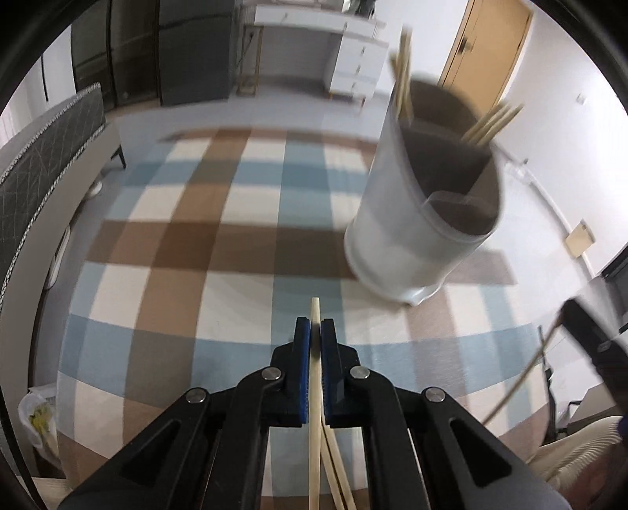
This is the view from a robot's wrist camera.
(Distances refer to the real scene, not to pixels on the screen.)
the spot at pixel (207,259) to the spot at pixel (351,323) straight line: 15.0 centimeters
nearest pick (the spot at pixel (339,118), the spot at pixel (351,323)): The spot at pixel (351,323)
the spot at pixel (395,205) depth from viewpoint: 14.8 centimeters
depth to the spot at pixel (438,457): 4.3 centimeters
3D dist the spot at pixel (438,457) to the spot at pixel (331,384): 4.2 centimeters
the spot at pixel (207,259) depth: 22.2 centimeters
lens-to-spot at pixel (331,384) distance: 7.3 centimeters
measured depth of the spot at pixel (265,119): 114.1 centimeters
